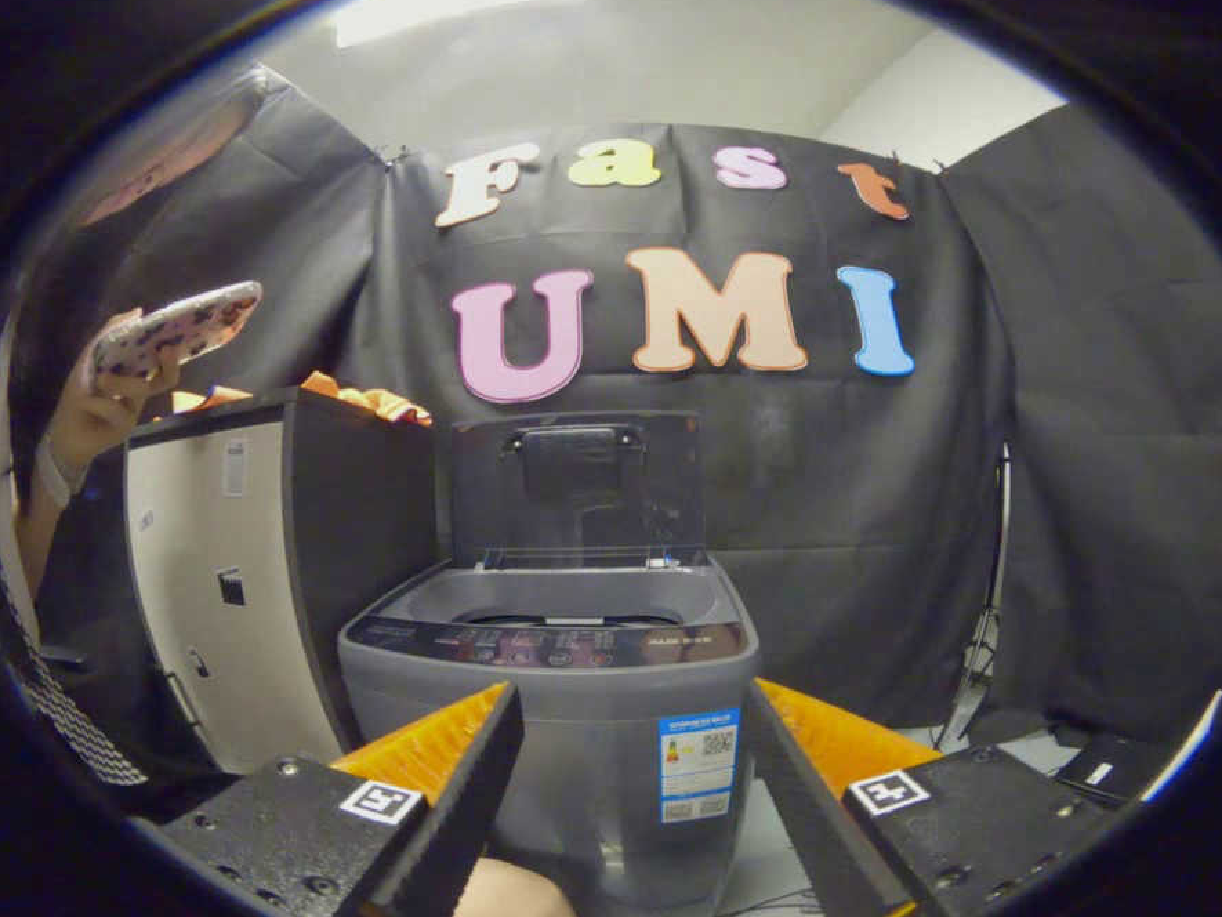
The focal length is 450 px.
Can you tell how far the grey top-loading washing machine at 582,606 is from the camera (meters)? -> 0.565 m
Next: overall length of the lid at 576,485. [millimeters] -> 342 mm
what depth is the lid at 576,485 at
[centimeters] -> 58.4 cm
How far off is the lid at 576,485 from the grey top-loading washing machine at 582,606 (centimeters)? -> 18.1 cm
